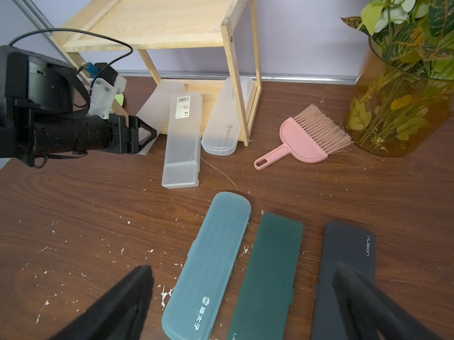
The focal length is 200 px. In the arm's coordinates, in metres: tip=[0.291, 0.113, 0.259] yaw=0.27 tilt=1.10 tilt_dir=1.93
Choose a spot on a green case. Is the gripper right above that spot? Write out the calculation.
Green case: at (266, 290)
Spot straight below the gripper: (262, 304)
Error right in the picture ≈ 0.006 m
Error up in the picture ≈ 0.016 m
Picture right, in the arm's axes = (cos(yaw), sin(yaw)) = (cos(0.27), sin(0.27)) = (0.964, 0.267)
Picture up, in the arm's axes = (-sin(yaw), cos(yaw)) = (-0.267, 0.964)
Move = error right × picture right + error up × picture up = 0.006 × (0.964, 0.267) + 0.016 × (-0.267, 0.964) = (0.002, 0.017) m
Target = tip + move = (0.291, 0.113) + (0.002, 0.017) = (0.293, 0.130) m
Distance to move = √(0.002² + 0.017²) = 0.017 m
Lined up (within 0.02 m)? 0.017 < 0.02, so yes
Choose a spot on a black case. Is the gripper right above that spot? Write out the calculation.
Black case: at (348, 245)
Spot straight below the gripper: (262, 304)
Error right in the picture ≈ 0.131 m
Error up in the picture ≈ 0.069 m
Picture right, in the arm's axes = (cos(yaw), sin(yaw)) = (cos(0.27), sin(0.27)) = (0.964, 0.267)
Picture up, in the arm's axes = (-sin(yaw), cos(yaw)) = (-0.267, 0.964)
Move = error right × picture right + error up × picture up = 0.131 × (0.964, 0.267) + 0.069 × (-0.267, 0.964) = (0.108, 0.101) m
Target = tip + move = (0.291, 0.113) + (0.108, 0.101) = (0.399, 0.214) m
Distance to move = √(0.108² + 0.101²) = 0.148 m
Lined up (within 0.02 m)? 0.148 ≥ 0.02, so no
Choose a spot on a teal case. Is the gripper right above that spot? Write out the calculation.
Teal case: at (192, 307)
Spot straight below the gripper: (262, 304)
Error right in the picture ≈ -0.104 m
Error up in the picture ≈ -0.004 m
Picture right, in the arm's axes = (cos(yaw), sin(yaw)) = (cos(0.27), sin(0.27)) = (0.964, 0.267)
Picture up, in the arm's axes = (-sin(yaw), cos(yaw)) = (-0.267, 0.964)
Move = error right × picture right + error up × picture up = -0.104 × (0.964, 0.267) + (-0.004) × (-0.267, 0.964) = (-0.099, -0.032) m
Target = tip + move = (0.291, 0.113) + (-0.099, -0.032) = (0.192, 0.081) m
Distance to move = √((-0.099)² + (-0.032)²) = 0.104 m
Lined up (within 0.02 m)? 0.104 ≥ 0.02, so no
